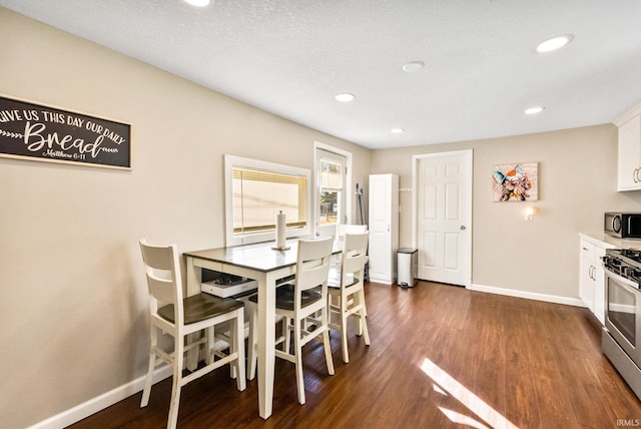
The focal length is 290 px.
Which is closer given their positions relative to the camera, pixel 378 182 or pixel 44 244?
pixel 44 244

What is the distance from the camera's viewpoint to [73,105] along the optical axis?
174 centimetres

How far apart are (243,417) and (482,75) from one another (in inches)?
115

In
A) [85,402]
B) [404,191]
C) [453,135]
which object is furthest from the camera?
[404,191]

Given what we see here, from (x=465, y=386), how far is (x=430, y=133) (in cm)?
311

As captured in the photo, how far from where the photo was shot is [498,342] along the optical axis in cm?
275

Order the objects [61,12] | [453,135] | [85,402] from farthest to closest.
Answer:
1. [453,135]
2. [85,402]
3. [61,12]

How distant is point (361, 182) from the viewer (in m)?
4.99

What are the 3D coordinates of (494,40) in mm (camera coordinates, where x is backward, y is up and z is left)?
(-1746, 1042, -1042)

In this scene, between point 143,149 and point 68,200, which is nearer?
point 68,200

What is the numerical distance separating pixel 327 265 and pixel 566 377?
200 cm

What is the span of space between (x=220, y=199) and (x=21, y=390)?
1.66 meters

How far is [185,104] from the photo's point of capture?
2.33 m

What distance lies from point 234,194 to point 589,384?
3158 mm

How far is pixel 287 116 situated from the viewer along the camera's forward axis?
3271 millimetres

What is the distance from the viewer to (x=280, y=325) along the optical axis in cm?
316

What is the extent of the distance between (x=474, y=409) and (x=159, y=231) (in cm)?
247

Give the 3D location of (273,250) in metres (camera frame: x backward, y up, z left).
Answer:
(-2.54, -0.31, 0.41)

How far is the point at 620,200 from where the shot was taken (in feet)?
11.5

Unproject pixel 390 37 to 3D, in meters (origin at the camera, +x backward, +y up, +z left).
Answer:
(-1.72, 1.04, -0.41)

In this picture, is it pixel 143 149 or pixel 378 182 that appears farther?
pixel 378 182

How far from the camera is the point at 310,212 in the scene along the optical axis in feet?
12.3

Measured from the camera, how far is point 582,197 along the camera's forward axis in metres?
3.72
